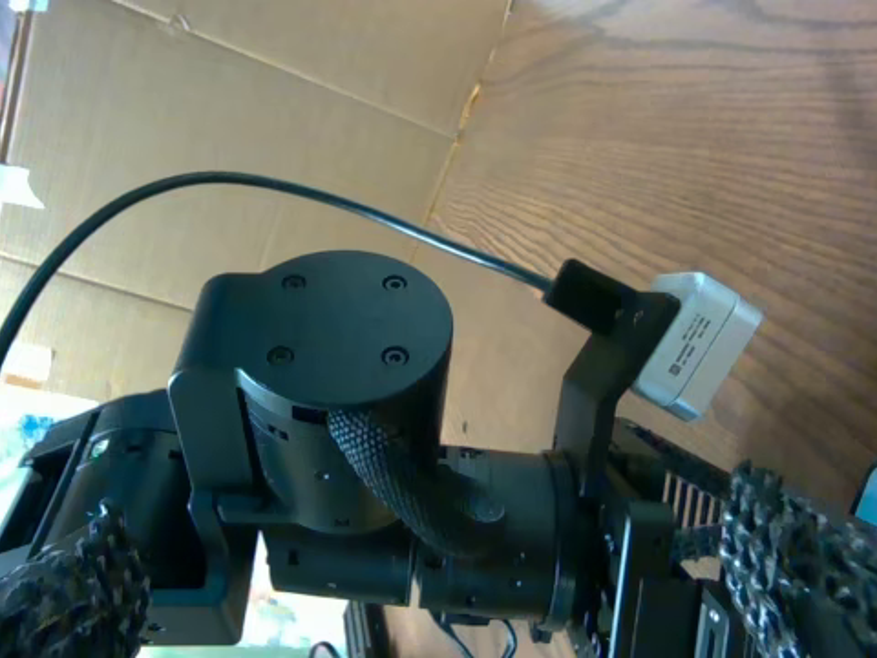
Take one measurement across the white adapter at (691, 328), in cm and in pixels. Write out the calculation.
Physical size ≈ 4.0 cm
Endpoints: (650, 398), (719, 282)
Apparent size = √((719 - 650)² + (398 - 282)²) = 135 px
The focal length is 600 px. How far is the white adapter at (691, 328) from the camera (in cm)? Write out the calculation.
Distance = focal length · physical size / apparent size = 600 · 4.0 / 135 = 17.8 cm
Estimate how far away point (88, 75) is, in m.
0.779
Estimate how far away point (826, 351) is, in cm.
25.7
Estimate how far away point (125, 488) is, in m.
0.190
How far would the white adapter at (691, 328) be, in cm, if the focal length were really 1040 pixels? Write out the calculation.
Distance = focal length · physical size / apparent size = 1040 · 4.0 / 135 = 30.8 cm
